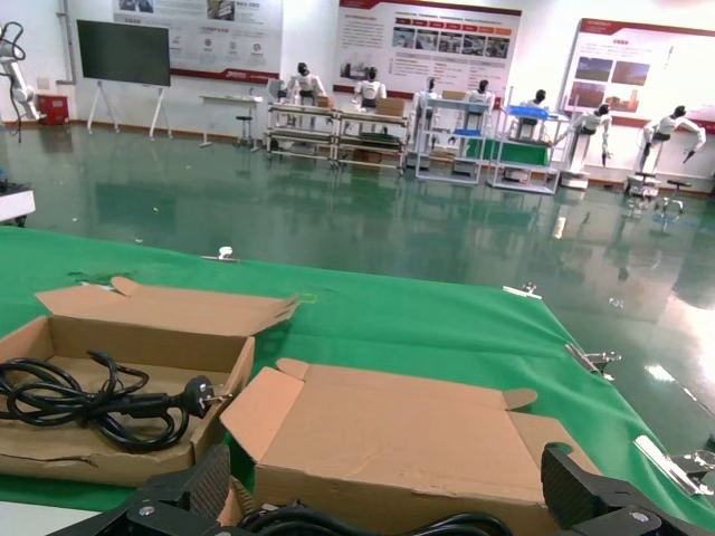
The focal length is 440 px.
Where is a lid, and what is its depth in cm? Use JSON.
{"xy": [164, 307], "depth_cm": 61.2}
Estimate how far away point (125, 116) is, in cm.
641.4
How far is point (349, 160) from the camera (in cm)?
650.0
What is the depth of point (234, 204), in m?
4.43
